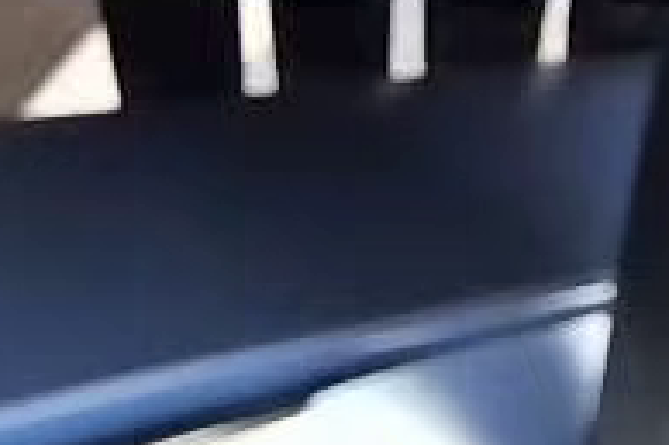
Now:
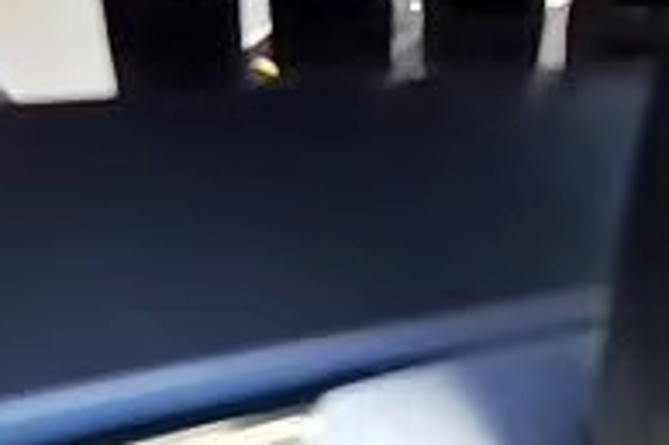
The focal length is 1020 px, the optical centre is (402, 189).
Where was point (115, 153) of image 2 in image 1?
on the gripper
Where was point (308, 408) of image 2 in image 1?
moved
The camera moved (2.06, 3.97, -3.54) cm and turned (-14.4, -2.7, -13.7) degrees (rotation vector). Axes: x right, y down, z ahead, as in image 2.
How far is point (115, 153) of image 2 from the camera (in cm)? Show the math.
Same point in image 1: it moves with the camera, so can't triangulate
Depth ≈ 9.4 cm
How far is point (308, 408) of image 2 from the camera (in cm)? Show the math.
Same point in image 1: it moved, so can't triangulate
Depth ≈ 8.4 cm
